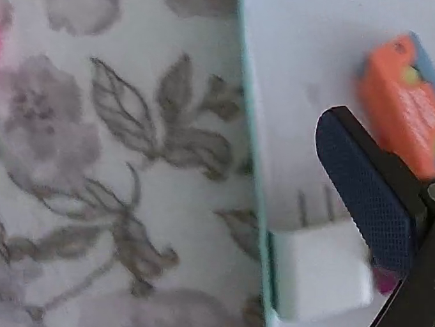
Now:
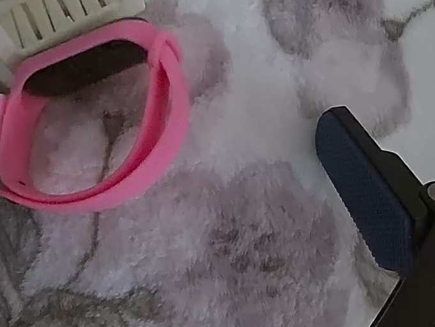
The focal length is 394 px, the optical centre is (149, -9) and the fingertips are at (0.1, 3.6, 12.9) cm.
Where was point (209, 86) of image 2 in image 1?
[3, 25]
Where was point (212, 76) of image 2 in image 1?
[5, 20]
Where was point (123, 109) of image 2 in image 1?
out of view
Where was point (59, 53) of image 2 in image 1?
out of view
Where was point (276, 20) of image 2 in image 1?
out of view
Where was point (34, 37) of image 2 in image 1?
out of view
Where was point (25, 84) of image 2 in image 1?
out of view
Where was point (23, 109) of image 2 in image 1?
out of view
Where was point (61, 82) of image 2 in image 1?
out of view
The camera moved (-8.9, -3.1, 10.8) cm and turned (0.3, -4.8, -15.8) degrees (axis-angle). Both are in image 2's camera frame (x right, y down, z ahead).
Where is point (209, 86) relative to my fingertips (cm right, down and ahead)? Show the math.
Match in image 1: (3, 25)
Lens distortion: too large to triangulate
Depth by eye: about 12.1 cm
Right of the camera = (x - centre x) * depth / focal length = (209 - 149) * 12.1 / 394 = 1.8 cm
Down from the camera = (y - centre y) * depth / focal length = (86 - (-9)) * 12.1 / 394 = 2.9 cm
From the fingertips = (right, down, depth) - fingertips = (1.8, 2.9, 12.1) - (0.1, 3.6, 12.9) = (1.7, -0.7, -0.8) cm
Would the fingertips close on that exact spot? yes
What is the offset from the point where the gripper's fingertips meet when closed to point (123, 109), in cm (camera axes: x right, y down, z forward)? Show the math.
Match in image 1: out of view, so can't triangulate
Depth by eye: about 12.0 cm
Right of the camera = (x - centre x) * depth / focal length = (123 - 149) * 12.0 / 394 = -0.8 cm
Down from the camera = (y - centre y) * depth / focal length = (109 - (-9)) * 12.0 / 394 = 3.6 cm
From the fingertips = (right, down, depth) - fingertips = (-0.8, 3.6, 12.0) - (0.1, 3.6, 12.9) = (-0.9, 0.0, -0.9) cm
Would the fingertips close on that exact spot? yes
